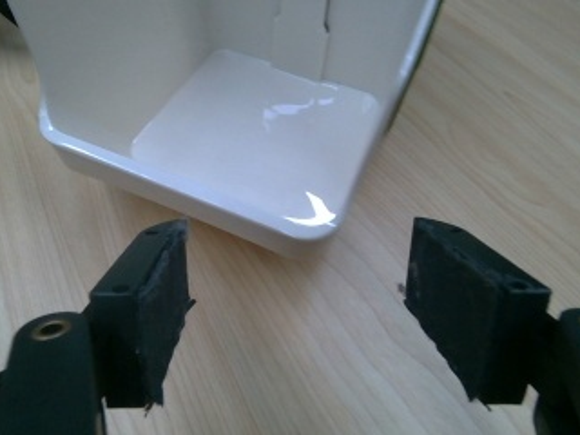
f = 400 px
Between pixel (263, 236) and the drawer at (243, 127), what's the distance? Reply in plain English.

3.7 in

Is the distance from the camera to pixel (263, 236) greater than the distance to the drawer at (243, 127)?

No

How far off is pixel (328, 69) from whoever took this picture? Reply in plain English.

The camera is 9.9 in from pixel (328, 69).

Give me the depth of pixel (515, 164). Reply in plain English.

Depth: 9.9 in.

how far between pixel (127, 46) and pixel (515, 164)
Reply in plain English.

That's roughly 9.3 in.

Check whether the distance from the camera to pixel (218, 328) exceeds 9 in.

No

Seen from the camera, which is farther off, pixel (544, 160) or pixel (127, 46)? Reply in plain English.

Pixel (544, 160) is deeper.

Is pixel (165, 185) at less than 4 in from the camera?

No

